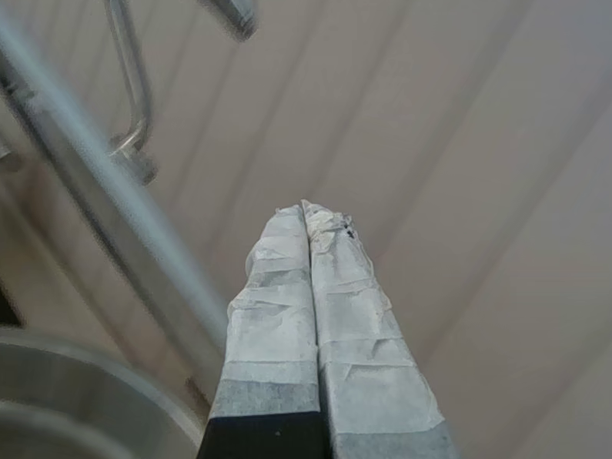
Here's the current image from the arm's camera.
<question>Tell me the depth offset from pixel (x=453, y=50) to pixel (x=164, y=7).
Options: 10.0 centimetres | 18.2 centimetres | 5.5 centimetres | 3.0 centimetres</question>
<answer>18.2 centimetres</answer>
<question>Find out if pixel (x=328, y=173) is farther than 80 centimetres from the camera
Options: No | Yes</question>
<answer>No</answer>
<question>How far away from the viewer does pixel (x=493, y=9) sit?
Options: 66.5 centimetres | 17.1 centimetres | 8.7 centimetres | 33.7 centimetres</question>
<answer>33.7 centimetres</answer>
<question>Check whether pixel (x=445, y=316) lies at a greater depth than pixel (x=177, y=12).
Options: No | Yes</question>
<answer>No</answer>
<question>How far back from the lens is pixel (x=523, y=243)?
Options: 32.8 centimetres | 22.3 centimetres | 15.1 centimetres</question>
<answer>32.8 centimetres</answer>
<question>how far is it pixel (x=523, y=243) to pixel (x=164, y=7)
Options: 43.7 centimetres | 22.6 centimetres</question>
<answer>43.7 centimetres</answer>
